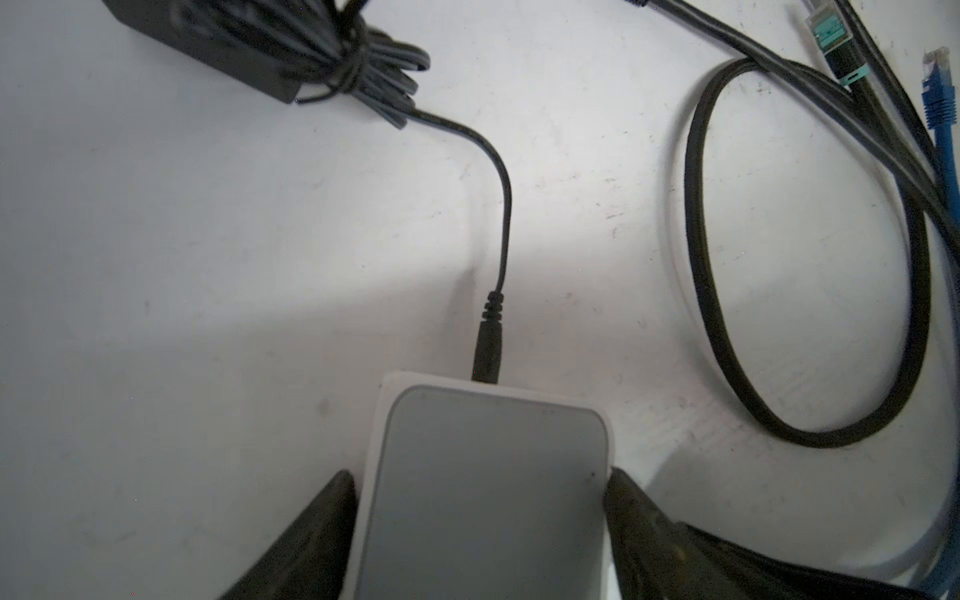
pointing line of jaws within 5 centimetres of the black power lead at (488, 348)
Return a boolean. True
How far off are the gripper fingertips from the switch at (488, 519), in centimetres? About 1.2 centimetres
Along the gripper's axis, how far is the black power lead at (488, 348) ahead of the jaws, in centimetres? About 2.5 centimetres
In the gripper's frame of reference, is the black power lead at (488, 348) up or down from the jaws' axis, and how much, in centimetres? Up: 2.7 centimetres
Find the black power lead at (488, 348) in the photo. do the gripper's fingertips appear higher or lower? Lower
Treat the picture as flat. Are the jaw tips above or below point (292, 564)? Above
